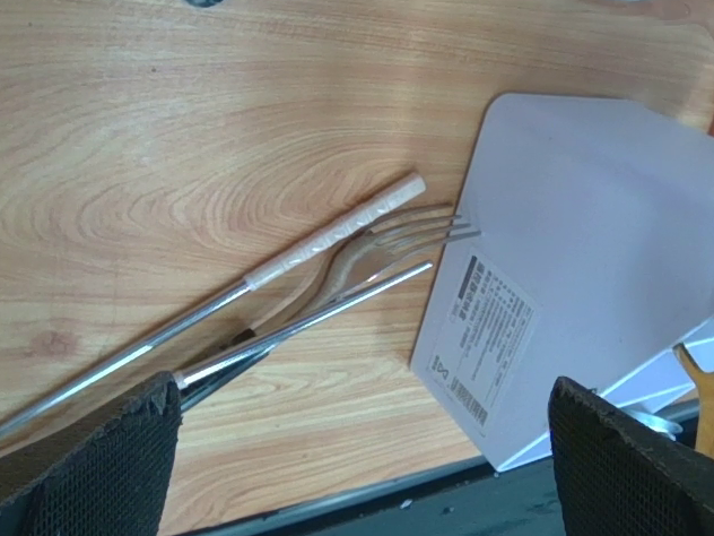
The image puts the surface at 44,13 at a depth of 8 in.
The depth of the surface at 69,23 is 8 in.
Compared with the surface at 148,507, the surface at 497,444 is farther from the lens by 7 in.
